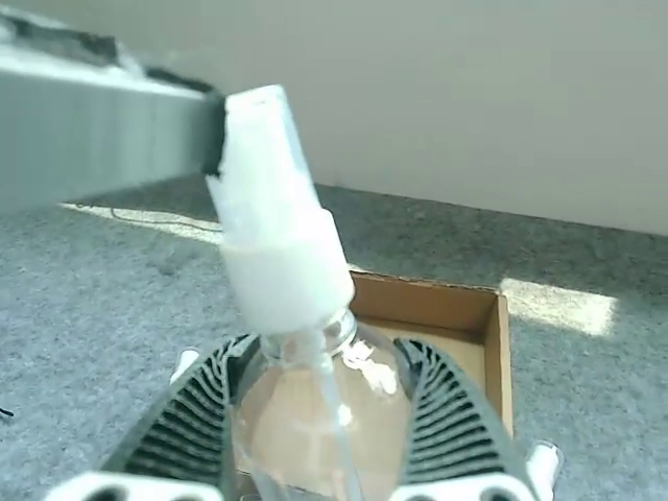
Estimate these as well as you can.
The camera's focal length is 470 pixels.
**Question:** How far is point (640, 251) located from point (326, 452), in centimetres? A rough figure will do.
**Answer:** It comes to 42 centimetres.

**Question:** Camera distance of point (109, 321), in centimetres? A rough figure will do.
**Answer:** I'd estimate 37 centimetres.

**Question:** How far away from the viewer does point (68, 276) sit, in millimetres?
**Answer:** Approximately 413 millimetres.

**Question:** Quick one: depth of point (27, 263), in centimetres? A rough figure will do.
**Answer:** It's 43 centimetres away.

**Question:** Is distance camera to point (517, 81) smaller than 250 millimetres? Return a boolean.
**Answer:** false

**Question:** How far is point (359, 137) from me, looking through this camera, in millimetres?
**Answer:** Estimated at 476 millimetres.

